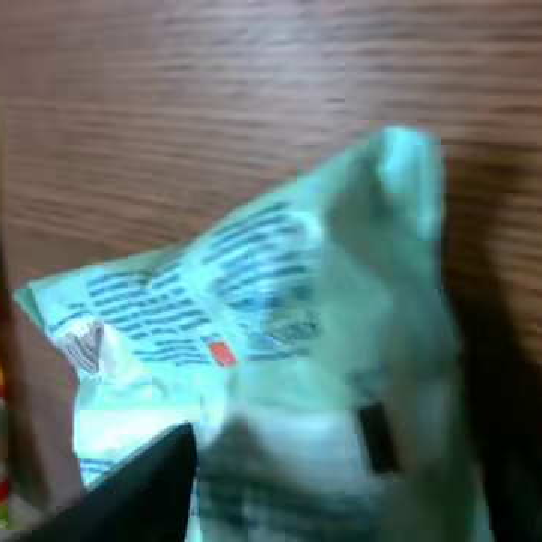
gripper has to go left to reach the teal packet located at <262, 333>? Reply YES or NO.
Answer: YES.
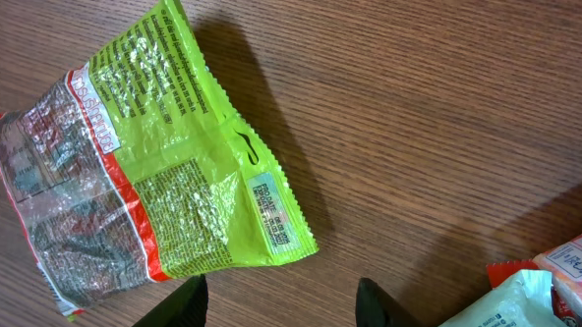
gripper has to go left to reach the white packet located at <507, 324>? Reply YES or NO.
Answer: NO.
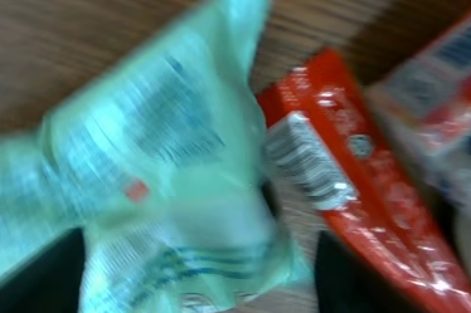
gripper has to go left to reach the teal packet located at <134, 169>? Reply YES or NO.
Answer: YES.
